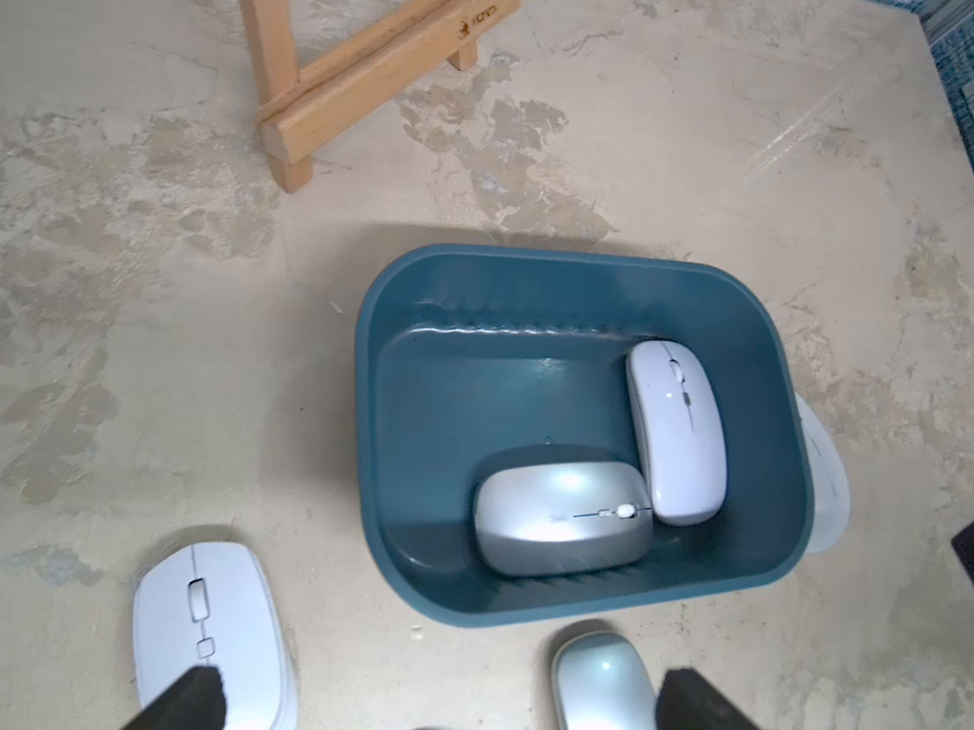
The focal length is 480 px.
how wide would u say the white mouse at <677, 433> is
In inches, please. 2.2 inches
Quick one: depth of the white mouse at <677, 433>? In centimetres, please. 28.9 centimetres
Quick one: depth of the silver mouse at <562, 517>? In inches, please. 10.2 inches
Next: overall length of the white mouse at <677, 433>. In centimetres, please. 10.9 centimetres
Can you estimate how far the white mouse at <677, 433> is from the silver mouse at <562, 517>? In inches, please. 3.6 inches
